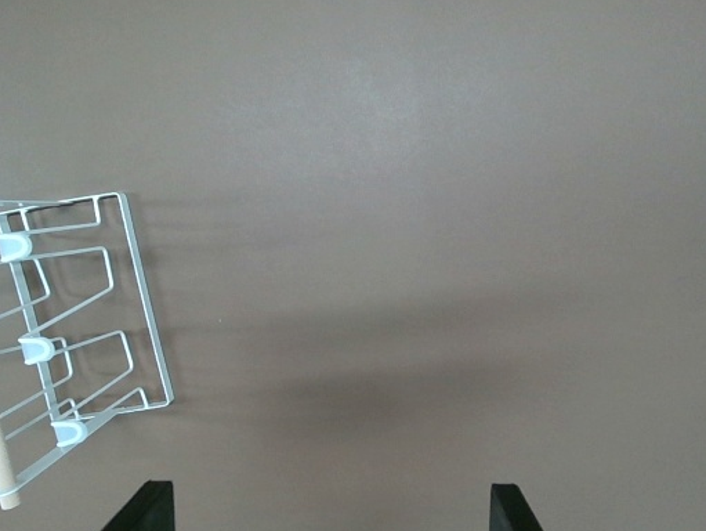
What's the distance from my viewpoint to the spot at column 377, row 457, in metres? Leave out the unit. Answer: 0.567
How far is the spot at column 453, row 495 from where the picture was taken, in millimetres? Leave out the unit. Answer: 568
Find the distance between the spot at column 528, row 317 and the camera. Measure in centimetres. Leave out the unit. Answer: 53.7
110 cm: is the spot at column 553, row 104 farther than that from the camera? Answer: No
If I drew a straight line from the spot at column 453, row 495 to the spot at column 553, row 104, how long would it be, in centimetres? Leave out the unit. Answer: 41.5
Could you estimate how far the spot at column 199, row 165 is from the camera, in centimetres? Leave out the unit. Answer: 53.7
